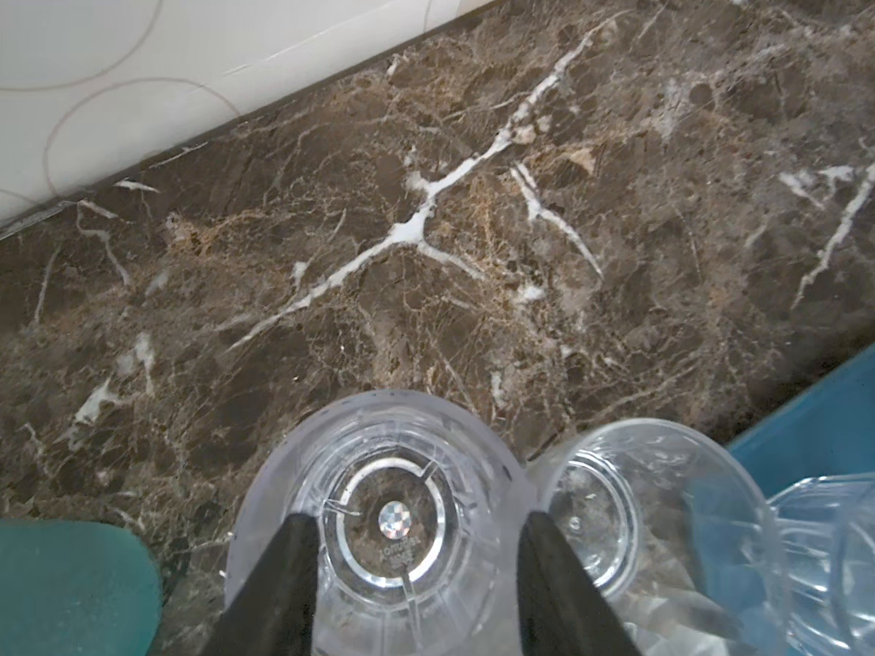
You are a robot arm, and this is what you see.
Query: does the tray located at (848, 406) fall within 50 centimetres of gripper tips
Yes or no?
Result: Yes
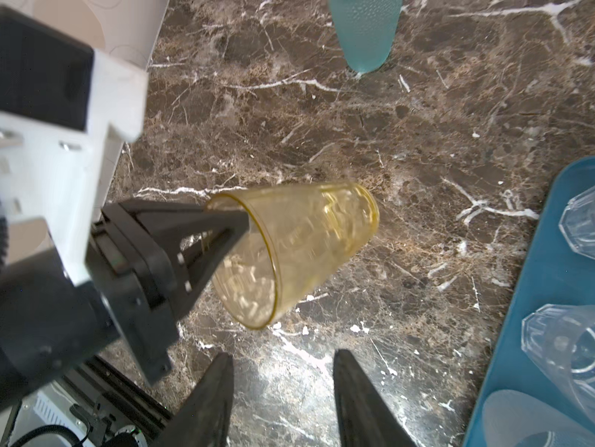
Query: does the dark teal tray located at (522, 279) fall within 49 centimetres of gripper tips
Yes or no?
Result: Yes
